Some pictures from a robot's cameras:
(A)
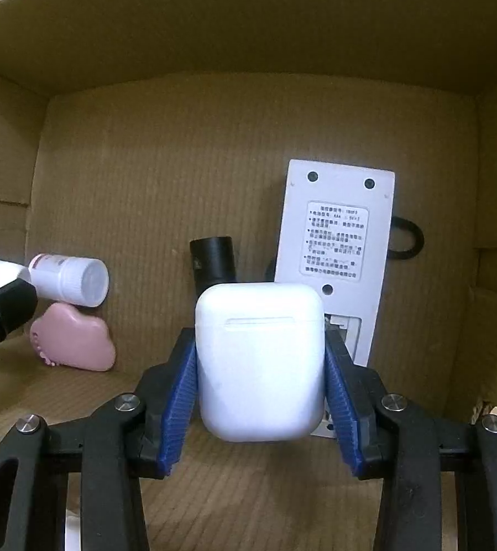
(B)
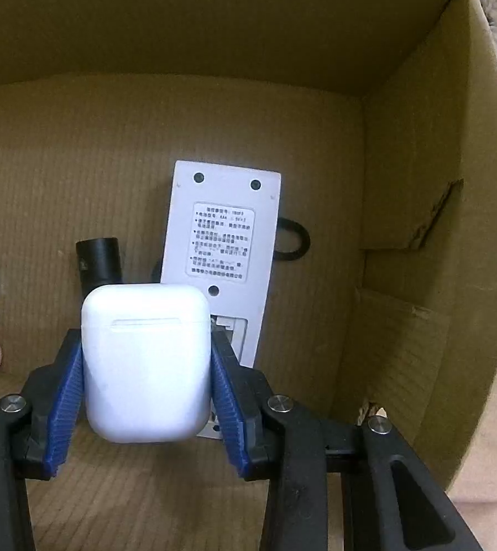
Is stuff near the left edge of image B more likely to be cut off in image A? no
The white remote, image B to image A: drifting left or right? right
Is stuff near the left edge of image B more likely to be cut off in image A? no
